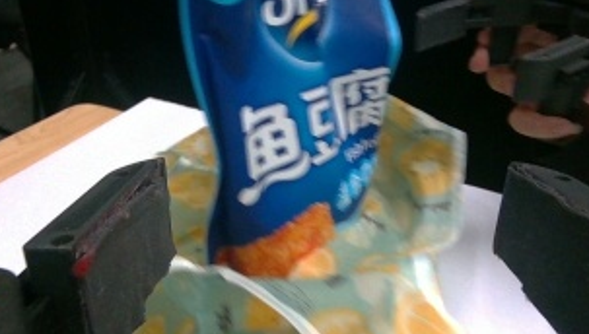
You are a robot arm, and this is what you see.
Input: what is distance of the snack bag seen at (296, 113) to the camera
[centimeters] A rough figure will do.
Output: 19 centimeters
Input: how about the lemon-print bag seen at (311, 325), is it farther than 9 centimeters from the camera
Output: yes
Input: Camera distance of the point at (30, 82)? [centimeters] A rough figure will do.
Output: 192 centimeters
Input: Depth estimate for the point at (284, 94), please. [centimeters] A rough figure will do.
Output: 19 centimeters
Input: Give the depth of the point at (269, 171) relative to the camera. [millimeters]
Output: 182 millimeters
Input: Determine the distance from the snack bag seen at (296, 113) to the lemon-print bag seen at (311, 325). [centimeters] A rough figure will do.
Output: 10 centimeters
